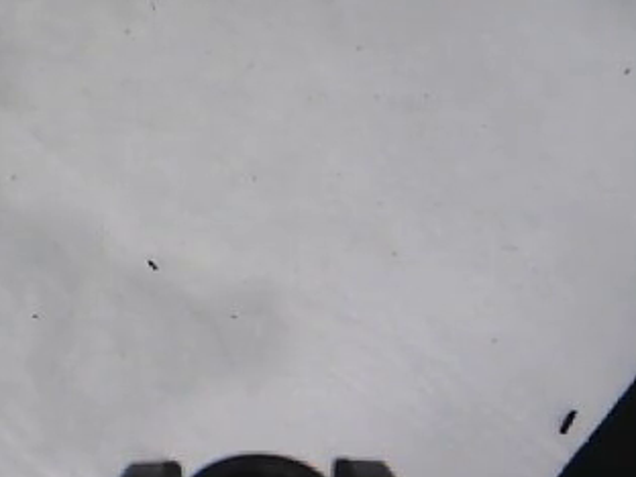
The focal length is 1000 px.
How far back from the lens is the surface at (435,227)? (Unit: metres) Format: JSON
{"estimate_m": 0.330}
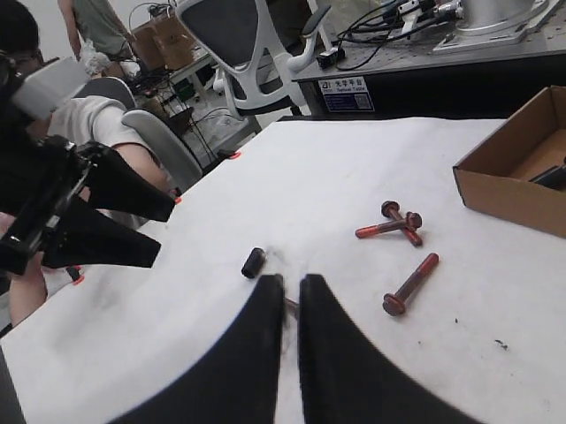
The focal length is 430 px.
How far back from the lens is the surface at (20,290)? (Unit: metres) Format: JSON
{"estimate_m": 0.732}
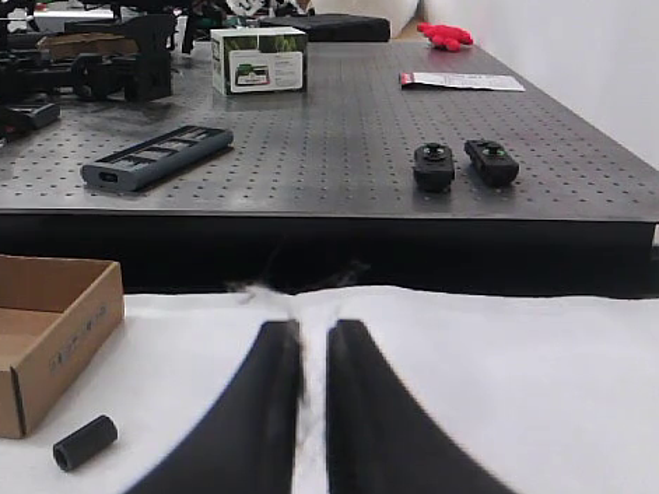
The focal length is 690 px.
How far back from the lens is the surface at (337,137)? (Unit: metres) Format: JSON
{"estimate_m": 0.872}
